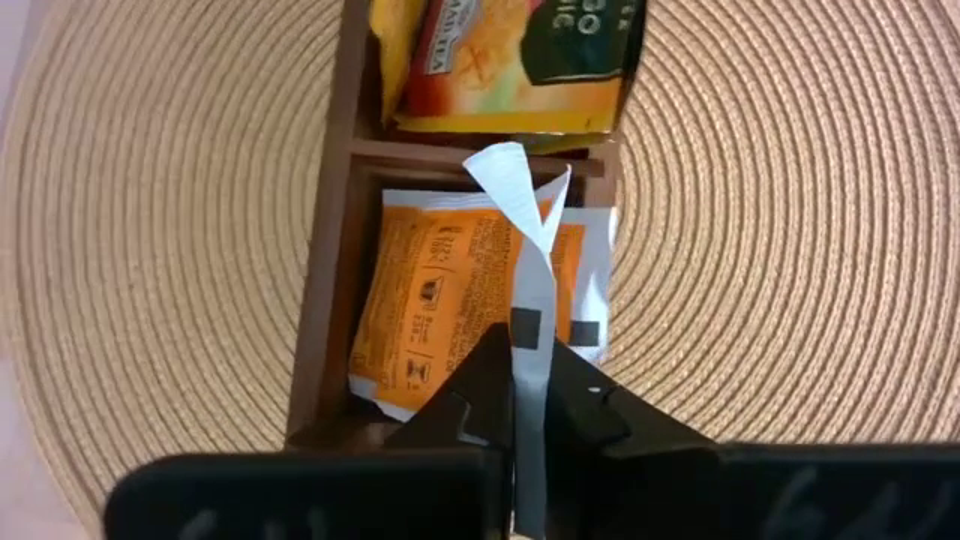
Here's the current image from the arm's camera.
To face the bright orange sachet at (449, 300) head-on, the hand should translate 1.8 centimetres left and 0.4 centimetres up.
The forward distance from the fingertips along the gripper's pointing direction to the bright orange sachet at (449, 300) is 2.0 centimetres.
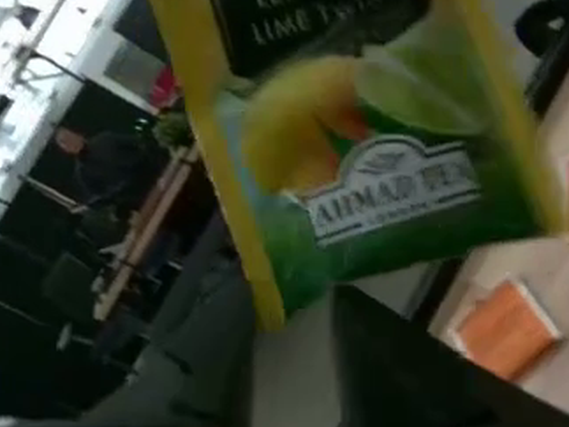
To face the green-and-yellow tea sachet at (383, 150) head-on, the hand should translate 1.7 centimetres right and 2.7 centimetres up.
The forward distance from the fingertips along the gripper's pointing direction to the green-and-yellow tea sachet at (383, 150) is 1.4 centimetres.
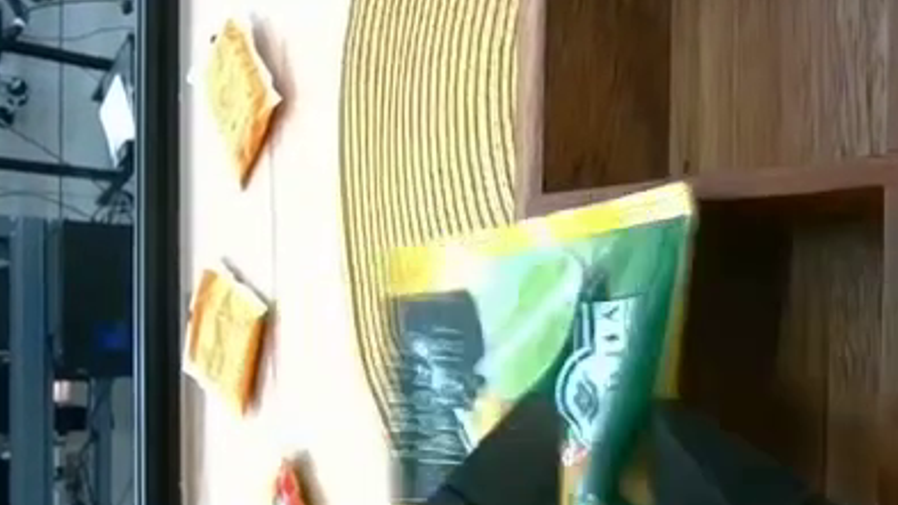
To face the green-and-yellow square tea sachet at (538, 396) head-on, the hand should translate 1.1 centimetres left and 0.6 centimetres up.
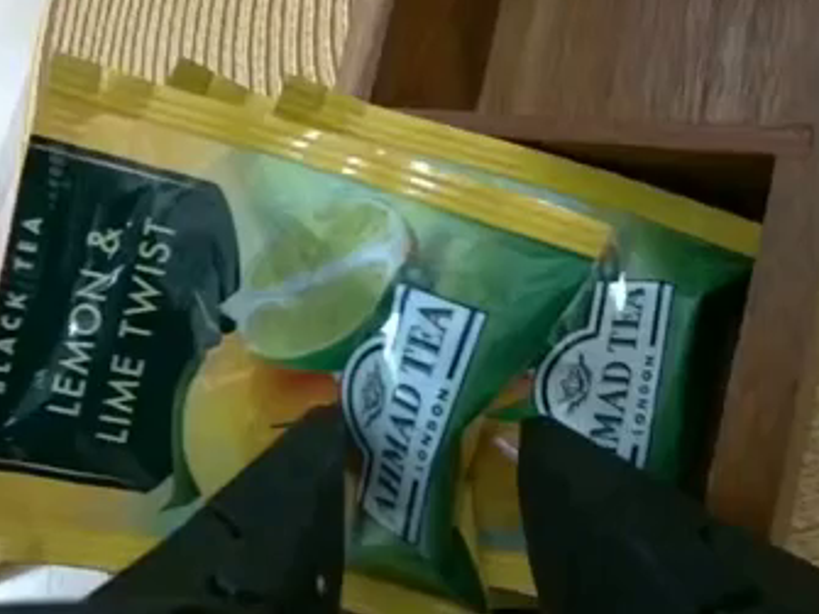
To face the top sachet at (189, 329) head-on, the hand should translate 3.6 centimetres left and 1.4 centimetres up.
